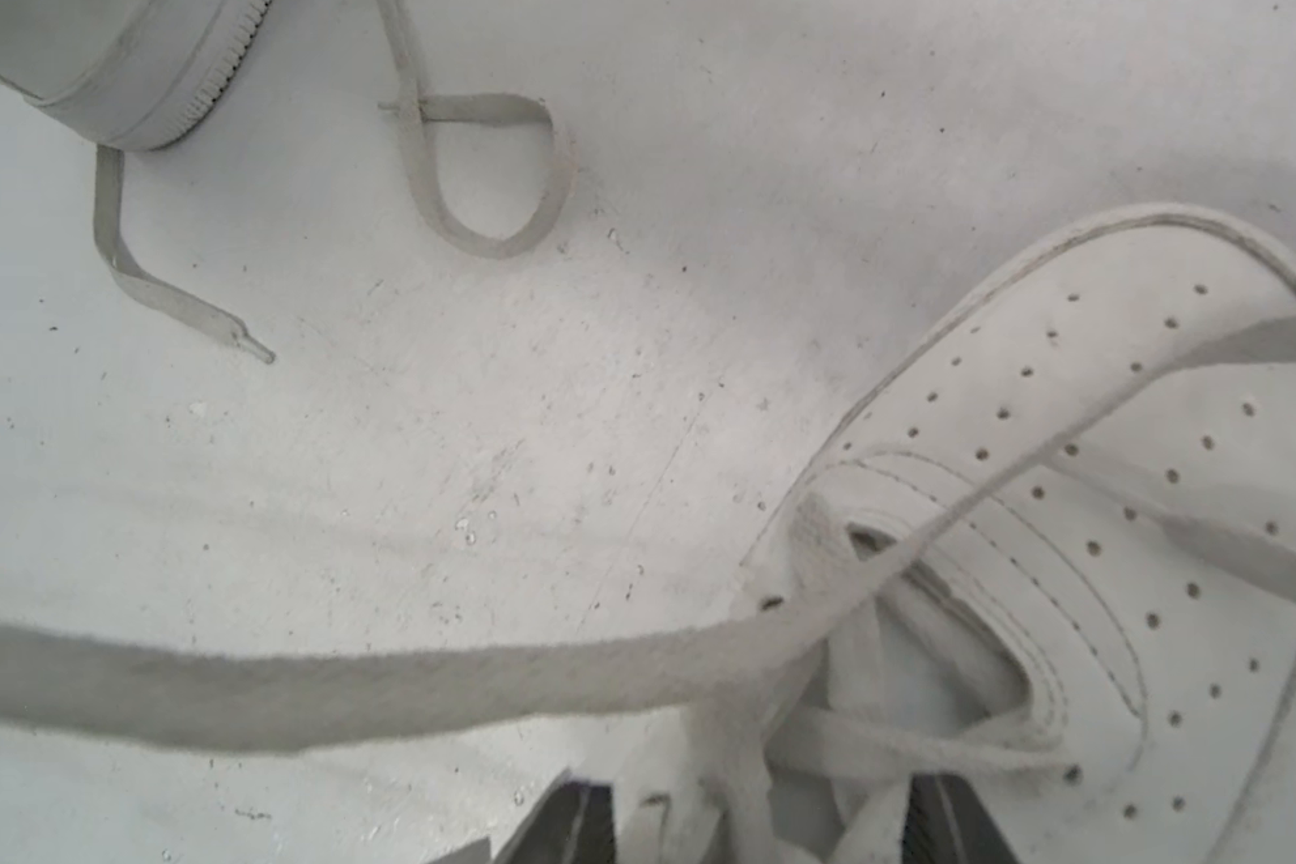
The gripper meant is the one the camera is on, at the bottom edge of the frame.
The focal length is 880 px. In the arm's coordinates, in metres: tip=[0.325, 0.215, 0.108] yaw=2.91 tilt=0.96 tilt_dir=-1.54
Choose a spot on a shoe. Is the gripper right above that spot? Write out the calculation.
Shoe: at (1118, 696)
Spot straight below the gripper: (923, 802)
Gap right in the picture: about 0.039 m
Gap up in the picture: about 0.015 m
Picture right, in the arm's axes = (cos(yaw), sin(yaw)) = (cos(2.91), sin(2.91)) = (-0.973, 0.230)
Picture up, in the arm's axes = (-sin(yaw), cos(yaw)) = (-0.230, -0.973)
Move = gap right * picture right + gap up * picture up = 0.039 * (-0.973, 0.230) + 0.015 * (-0.230, -0.973) = (-0.041, -0.006) m
New position = tip + move = (0.325, 0.215) + (-0.041, -0.006) = (0.284, 0.209) m
Distance to move = sqrt((-0.041)^2 + (-0.006)^2) = 0.041 m
Lined up (within 0.02 m)? 0.041 >= 0.02, so no
